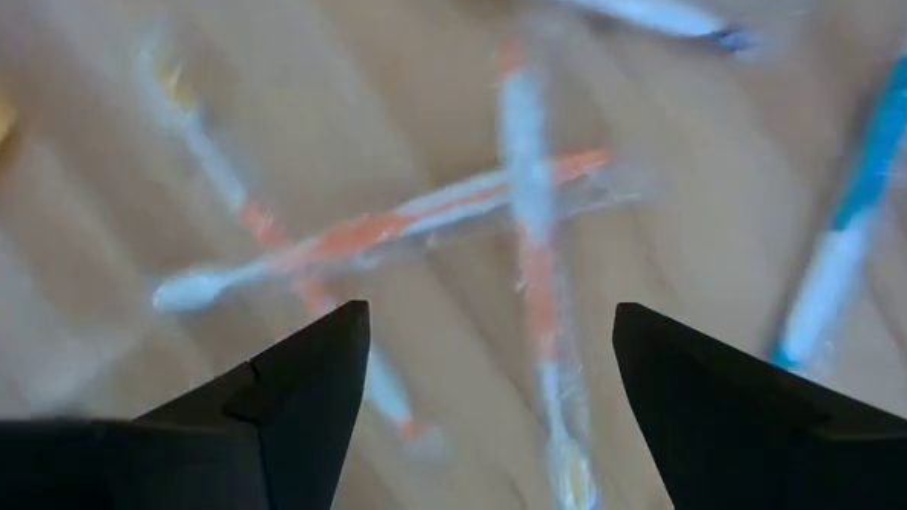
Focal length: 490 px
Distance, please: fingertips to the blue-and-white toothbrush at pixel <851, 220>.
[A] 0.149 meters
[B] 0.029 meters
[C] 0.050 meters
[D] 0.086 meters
A
